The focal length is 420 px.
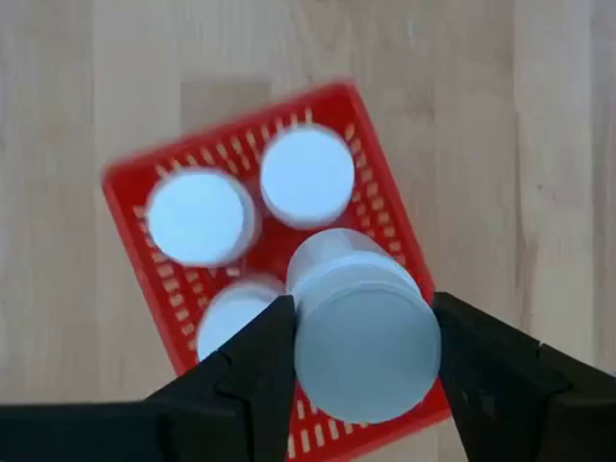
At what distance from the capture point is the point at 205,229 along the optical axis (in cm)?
17.2

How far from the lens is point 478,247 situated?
9.78 inches

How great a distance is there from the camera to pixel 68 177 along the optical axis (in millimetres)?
241

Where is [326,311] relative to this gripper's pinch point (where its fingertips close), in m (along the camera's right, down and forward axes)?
(-0.010, -0.002, -0.016)

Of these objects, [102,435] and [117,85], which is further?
[117,85]

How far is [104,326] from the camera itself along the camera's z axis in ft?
0.791

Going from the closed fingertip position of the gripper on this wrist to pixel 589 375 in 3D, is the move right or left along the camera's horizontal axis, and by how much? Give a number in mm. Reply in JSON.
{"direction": "right", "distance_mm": 30}

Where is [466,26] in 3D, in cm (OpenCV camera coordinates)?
(9.6, -12.4, 24.9)

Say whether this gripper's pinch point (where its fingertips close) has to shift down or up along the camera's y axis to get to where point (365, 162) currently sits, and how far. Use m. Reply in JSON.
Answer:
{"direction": "up", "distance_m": 0.052}

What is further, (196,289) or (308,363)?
(196,289)

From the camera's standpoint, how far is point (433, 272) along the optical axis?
0.248 m

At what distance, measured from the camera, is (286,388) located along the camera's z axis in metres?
0.087

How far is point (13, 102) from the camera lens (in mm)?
241

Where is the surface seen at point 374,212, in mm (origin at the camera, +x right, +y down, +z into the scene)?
(31, -9, 191)

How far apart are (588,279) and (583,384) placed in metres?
0.235

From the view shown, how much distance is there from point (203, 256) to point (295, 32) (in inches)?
5.94

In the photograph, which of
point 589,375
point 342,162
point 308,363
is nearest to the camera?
point 589,375

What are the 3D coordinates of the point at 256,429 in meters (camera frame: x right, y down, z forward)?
(-0.008, 0.031, 0.065)

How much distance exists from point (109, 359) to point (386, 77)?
0.759ft

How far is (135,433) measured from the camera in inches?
1.41

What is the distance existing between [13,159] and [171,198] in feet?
0.437

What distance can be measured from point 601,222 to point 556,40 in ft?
0.382

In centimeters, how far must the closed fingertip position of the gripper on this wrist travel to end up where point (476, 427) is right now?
4.0

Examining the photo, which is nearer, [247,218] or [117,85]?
[247,218]

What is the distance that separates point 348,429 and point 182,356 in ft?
0.282

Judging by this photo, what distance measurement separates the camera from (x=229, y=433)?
2.09 inches

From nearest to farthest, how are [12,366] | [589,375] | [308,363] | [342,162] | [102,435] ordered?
[102,435] → [589,375] → [308,363] → [342,162] → [12,366]
